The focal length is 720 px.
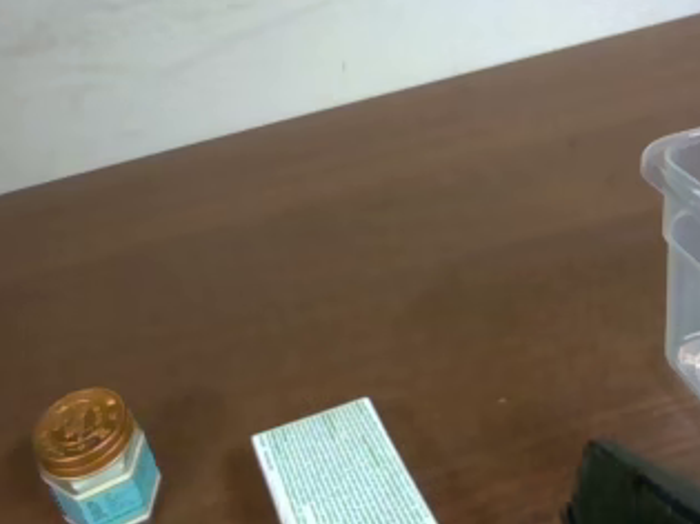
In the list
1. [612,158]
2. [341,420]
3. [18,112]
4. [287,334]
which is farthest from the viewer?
[18,112]

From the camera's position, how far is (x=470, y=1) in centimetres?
60.3

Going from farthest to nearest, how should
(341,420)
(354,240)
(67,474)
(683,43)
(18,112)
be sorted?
(683,43)
(18,112)
(354,240)
(341,420)
(67,474)

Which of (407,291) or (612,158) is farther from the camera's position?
(612,158)

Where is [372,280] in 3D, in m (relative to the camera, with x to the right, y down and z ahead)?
(0.011, 0.010, 0.415)

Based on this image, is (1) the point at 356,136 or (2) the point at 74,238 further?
(1) the point at 356,136

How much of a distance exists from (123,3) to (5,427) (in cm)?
33.6

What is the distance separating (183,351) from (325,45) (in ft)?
1.026

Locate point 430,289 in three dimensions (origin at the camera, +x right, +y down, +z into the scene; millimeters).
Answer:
(41, 15, 402)

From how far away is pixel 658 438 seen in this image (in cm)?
30.5

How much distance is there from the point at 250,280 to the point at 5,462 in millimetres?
169

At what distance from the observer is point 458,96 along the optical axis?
60.3 centimetres

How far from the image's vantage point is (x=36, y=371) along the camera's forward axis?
38.9 cm

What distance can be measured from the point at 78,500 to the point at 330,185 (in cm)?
29.7

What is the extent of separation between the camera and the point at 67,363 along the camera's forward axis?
0.391m

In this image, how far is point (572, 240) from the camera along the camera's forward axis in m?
0.421

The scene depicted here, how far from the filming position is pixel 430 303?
39.3 cm

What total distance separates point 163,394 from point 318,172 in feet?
0.746

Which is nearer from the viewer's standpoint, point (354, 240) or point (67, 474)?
point (67, 474)

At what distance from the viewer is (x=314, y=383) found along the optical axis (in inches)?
13.96

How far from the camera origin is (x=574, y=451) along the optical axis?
0.304 m

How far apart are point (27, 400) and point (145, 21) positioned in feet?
1.034

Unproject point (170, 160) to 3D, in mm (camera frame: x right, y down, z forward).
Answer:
(-152, -85, 591)
